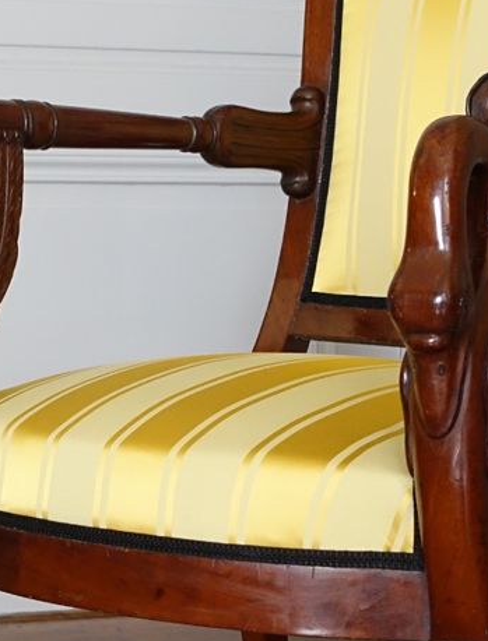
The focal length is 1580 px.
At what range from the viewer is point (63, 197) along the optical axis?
2424 millimetres

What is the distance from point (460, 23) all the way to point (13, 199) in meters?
0.50

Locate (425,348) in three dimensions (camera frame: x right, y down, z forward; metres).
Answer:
(0.12, 0.02, 1.02)

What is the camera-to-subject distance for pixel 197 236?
2485 mm

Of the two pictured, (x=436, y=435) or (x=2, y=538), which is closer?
(x=436, y=435)

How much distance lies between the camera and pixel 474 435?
1039 millimetres

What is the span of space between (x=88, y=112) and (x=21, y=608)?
1157 millimetres

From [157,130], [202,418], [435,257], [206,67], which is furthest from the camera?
[206,67]

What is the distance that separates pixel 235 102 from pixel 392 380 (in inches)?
47.7

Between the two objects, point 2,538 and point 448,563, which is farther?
point 2,538

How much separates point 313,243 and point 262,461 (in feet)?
2.04

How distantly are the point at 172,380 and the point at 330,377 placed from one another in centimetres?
14

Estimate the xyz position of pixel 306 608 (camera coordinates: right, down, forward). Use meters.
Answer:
(0.04, 0.20, 1.11)

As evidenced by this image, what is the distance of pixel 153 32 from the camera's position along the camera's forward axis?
8.00 ft

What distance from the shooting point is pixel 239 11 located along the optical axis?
2469mm

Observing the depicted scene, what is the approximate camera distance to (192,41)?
245 centimetres

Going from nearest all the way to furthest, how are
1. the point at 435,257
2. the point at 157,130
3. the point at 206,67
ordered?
the point at 435,257, the point at 157,130, the point at 206,67

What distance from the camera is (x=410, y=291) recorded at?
3.32ft

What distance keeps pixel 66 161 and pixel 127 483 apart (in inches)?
51.3

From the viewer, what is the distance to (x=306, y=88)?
1.73 meters

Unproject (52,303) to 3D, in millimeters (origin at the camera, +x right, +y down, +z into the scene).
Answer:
(-292, -25, 2435)

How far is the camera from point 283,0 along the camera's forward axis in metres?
2.49

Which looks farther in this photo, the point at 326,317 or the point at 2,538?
the point at 326,317
